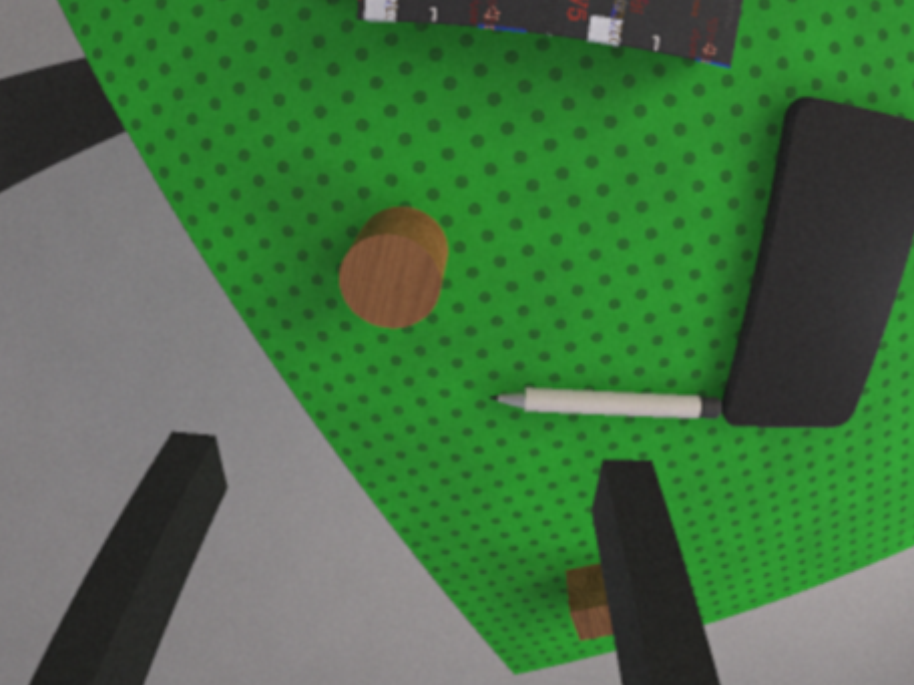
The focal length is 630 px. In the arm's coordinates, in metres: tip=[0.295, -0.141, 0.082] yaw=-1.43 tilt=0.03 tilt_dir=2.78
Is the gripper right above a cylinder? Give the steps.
Cylinder: at (394, 268)
Going straight down, the gripper lands at: (457, 206)
Offset right in the image: about -0.019 m
Offset up in the image: about -0.013 m
Image right, in the arm's axes = (cos(yaw), sin(yaw)) = (cos(-1.43), sin(-1.43)) = (0.140, -0.990)
Image up, in the arm's axes = (-sin(yaw), cos(yaw)) = (0.990, 0.140)
Move = offset right * image right + offset up * image up = -0.019 * (0.140, -0.990) + (-0.013) * (0.990, 0.140) = (-0.016, 0.017) m
New position = tip + move = (0.295, -0.141) + (-0.016, 0.017) = (0.279, -0.124) m
Length of the move = sqrt((-0.016)^2 + 0.017^2) = 0.023 m
Lined up (within 0.02 m)? 0.023 >= 0.02, so no
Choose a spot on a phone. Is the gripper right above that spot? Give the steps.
Phone: at (826, 264)
Going straight down, the gripper lands at: (457, 206)
Offset right in the image: about 0.156 m
Offset up in the image: about -0.005 m
Image right, in the arm's axes = (cos(yaw), sin(yaw)) = (cos(-1.43), sin(-1.43)) = (0.140, -0.990)
Image up, in the arm's axes = (-sin(yaw), cos(yaw)) = (0.990, 0.140)
Move = offset right * image right + offset up * image up = 0.156 * (0.140, -0.990) + (-0.005) * (0.990, 0.140) = (0.017, -0.155) m
New position = tip + move = (0.295, -0.141) + (0.017, -0.155) = (0.312, -0.296) m
Length of the move = sqrt(0.017^2 + (-0.155)^2) = 0.156 m
Lined up (within 0.02 m)? 0.156 >= 0.02, so no
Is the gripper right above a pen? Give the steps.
Pen: at (611, 402)
Going straight down, the gripper lands at: (457, 206)
Offset right in the image: about 0.072 m
Offset up in the image: about -0.081 m
Image right, in the arm's axes = (cos(yaw), sin(yaw)) = (cos(-1.43), sin(-1.43)) = (0.140, -0.990)
Image up, in the arm's axes = (-sin(yaw), cos(yaw)) = (0.990, 0.140)
Move = offset right * image right + offset up * image up = 0.072 * (0.140, -0.990) + (-0.081) * (0.990, 0.140) = (-0.070, -0.083) m
New position = tip + move = (0.295, -0.141) + (-0.070, -0.083) = (0.225, -0.224) m
Length of the move = sqrt((-0.070)^2 + (-0.083)^2) = 0.109 m
Lined up (within 0.02 m)? 0.109 >= 0.02, so no
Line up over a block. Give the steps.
Block: at (587, 601)
Going straight down, the gripper lands at: (457, 206)
Offset right in the image: about 0.080 m
Offset up in the image: about -0.204 m
Image right, in the arm's axes = (cos(yaw), sin(yaw)) = (cos(-1.43), sin(-1.43)) = (0.140, -0.990)
Image up, in the arm's axes = (-sin(yaw), cos(yaw)) = (0.990, 0.140)
Move = offset right * image right + offset up * image up = 0.080 * (0.140, -0.990) + (-0.204) * (0.990, 0.140) = (-0.191, -0.108) m
New position = tip + move = (0.295, -0.141) + (-0.191, -0.108) = (0.104, -0.249) m
Length of the move = sqrt((-0.191)^2 + (-0.108)^2) = 0.219 m
Lined up to begin with (within 0.02 m)? 0.219 >= 0.02, so no
